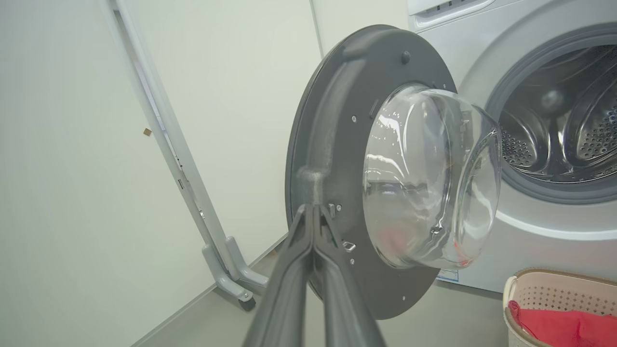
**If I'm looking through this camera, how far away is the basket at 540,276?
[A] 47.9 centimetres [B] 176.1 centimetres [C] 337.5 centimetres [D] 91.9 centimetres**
[A]

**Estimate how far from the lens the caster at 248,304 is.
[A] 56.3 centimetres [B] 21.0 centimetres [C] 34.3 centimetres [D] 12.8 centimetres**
[A]

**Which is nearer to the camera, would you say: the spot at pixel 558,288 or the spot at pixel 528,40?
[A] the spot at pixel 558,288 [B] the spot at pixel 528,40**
[B]

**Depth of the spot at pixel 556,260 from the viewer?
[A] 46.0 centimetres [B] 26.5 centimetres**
[A]

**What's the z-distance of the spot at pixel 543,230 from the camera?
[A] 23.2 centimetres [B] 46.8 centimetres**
[B]

